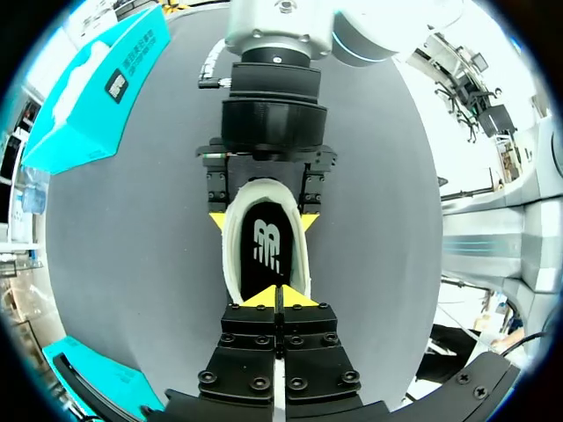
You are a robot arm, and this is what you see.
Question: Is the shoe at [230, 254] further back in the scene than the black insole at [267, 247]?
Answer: no

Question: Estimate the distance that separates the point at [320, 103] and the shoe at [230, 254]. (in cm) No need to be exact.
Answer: Best guess: 29 cm.

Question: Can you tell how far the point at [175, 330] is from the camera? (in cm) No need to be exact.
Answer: I'd estimate 21 cm.

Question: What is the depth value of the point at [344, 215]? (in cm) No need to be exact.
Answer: Depth: 27 cm.

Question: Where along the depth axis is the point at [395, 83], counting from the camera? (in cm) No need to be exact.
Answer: That's 33 cm.

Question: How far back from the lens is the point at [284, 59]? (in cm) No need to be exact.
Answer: That's 10 cm.

